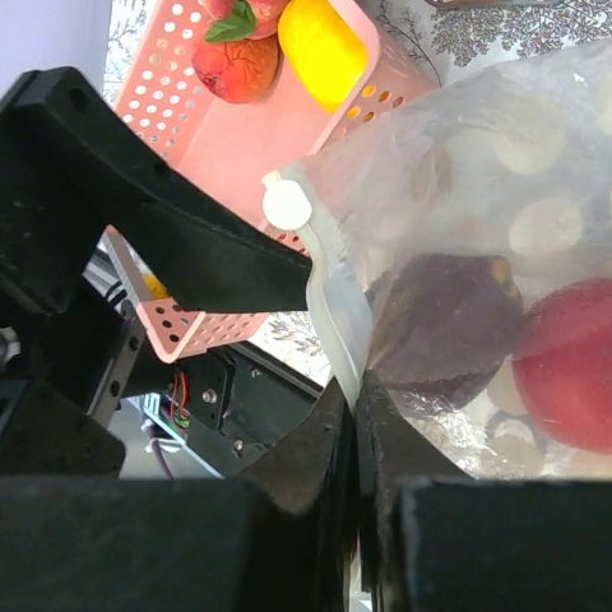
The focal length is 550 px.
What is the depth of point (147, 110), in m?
0.476
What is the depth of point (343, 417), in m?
0.109
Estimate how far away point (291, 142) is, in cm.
44.5
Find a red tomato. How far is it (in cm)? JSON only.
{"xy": [611, 364], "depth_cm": 24.1}
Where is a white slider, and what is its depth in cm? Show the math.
Location: (286, 204)
Endpoints: (287, 179), (287, 231)
Span in pixels = 231 - 179 = 52 px
True span: about 1.7 cm
Distance = focal length * true span / span in pixels = 550 * 1.7 / 52 = 18.0 cm
